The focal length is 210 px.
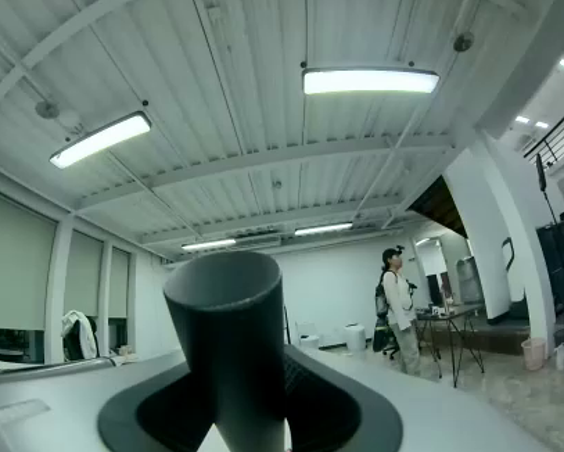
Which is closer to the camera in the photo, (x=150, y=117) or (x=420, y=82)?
(x=420, y=82)

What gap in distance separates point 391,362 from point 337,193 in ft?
9.69

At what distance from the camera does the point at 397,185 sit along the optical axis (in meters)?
3.74

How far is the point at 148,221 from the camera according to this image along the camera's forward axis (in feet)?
11.27

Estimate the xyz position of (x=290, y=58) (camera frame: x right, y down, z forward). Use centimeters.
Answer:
(10.3, -138.4, 152.4)

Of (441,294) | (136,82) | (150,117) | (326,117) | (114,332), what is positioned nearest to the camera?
(136,82)

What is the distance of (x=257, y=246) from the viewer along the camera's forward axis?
4840 millimetres

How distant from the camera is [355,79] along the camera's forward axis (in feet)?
4.63

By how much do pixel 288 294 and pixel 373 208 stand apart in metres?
2.71

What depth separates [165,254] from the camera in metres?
4.70

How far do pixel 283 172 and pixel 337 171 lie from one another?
82.7 centimetres

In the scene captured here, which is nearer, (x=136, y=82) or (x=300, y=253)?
(x=136, y=82)

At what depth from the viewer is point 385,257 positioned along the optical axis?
2340 millimetres

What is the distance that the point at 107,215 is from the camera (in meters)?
2.93

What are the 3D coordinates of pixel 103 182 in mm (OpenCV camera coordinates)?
(-2402, -660, 2251)

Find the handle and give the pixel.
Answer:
[234,357]

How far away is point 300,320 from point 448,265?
4.20m

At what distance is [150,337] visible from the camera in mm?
3706
